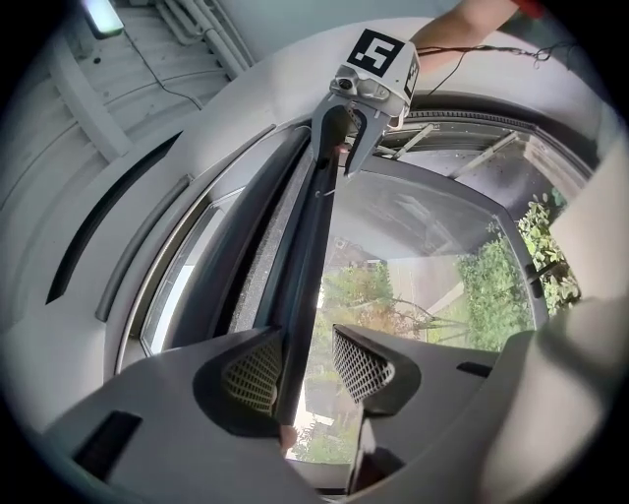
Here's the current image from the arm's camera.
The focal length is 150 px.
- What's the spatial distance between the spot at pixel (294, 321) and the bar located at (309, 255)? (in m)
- approx 0.060 m
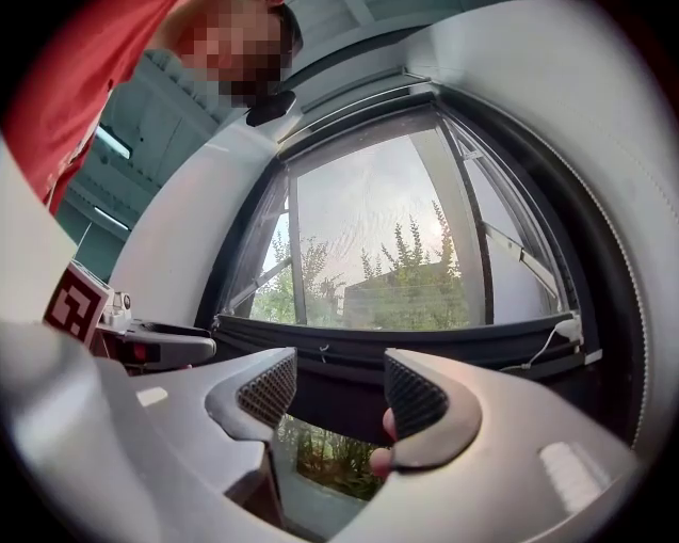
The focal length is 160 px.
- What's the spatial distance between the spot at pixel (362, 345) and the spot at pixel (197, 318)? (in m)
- approx 0.433 m
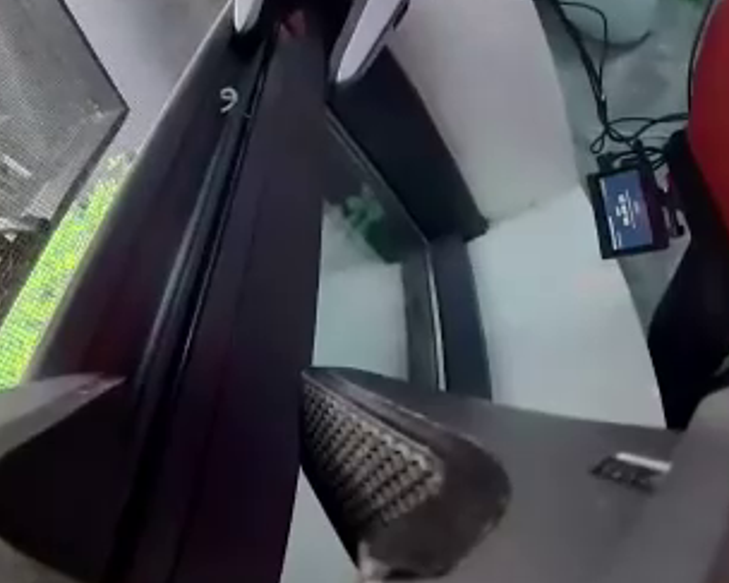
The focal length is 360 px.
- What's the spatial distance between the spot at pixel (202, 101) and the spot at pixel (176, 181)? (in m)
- approx 0.040 m
